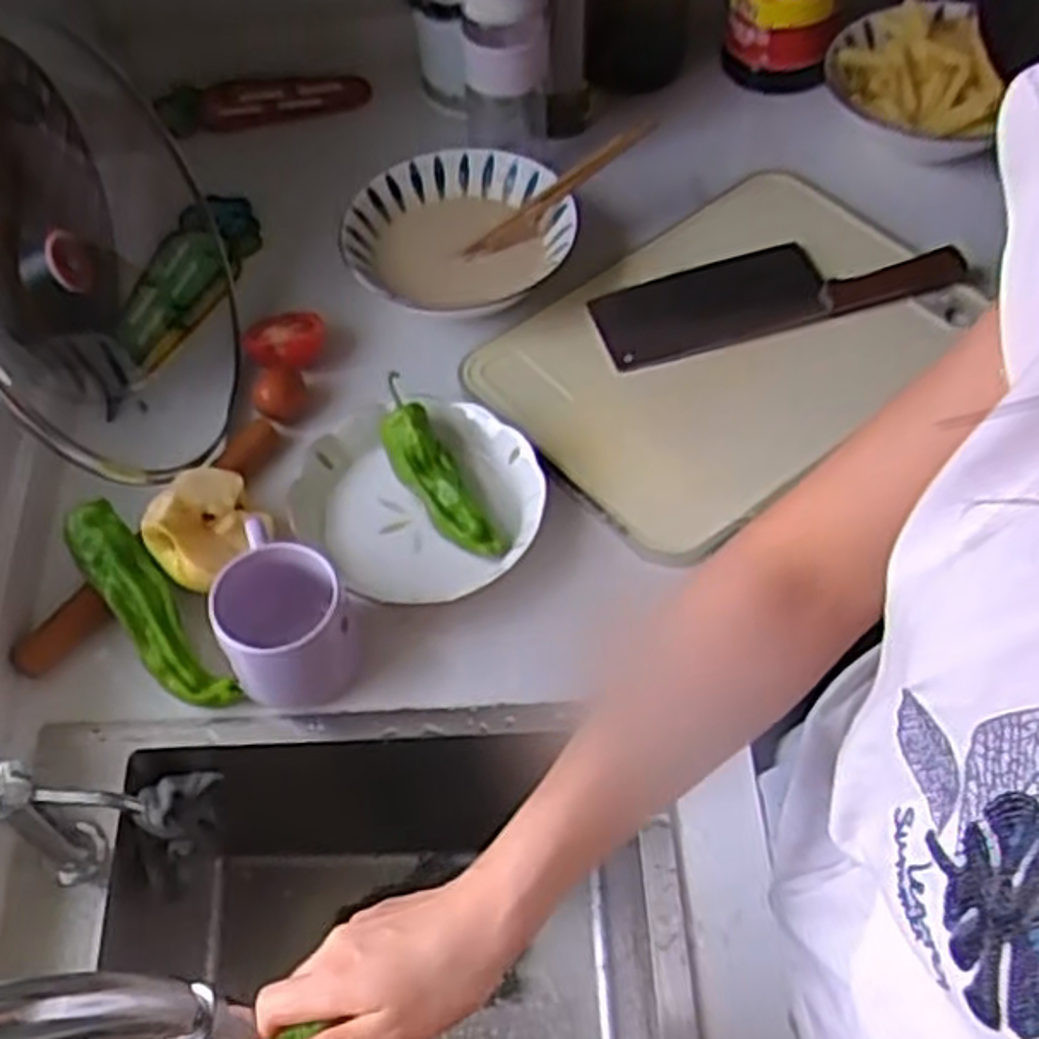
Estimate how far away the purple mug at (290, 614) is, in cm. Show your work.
Endpoints: (257, 517), (257, 705)
Physical size ≈ 13.2 cm
Size in pixels = 705 − 517 = 188 px
Focal length ≈ 1060 px
Depth = focal length × physical size / size in pixels = 1060 × 13.2 / 188 = 74.4 cm
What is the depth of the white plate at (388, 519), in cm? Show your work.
Endpoints: (286, 502), (547, 502)
Physical size ≈ 20.3 cm
Size in pixels = 547 − 286 = 261 px
Depth = focal length × physical size / size in pixels = 1060 × 20.3 / 261 = 82.4 cm
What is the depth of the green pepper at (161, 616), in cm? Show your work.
Endpoints: (76, 506), (213, 709)
Physical size ≈ 18.0 cm
Size in pixels = √((213 − 76)² + (709 − 506)²) = 245 px
Depth = focal length × physical size / size in pixels = 1060 × 18.0 / 245 = 77.9 cm
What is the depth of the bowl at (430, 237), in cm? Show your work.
Endpoints: (339, 231), (578, 231)
Physical size ≈ 21.3 cm
Size in pixels = 578 − 339 = 239 px
Depth = focal length × physical size / size in pixels = 1060 × 21.3 / 239 = 94.5 cm
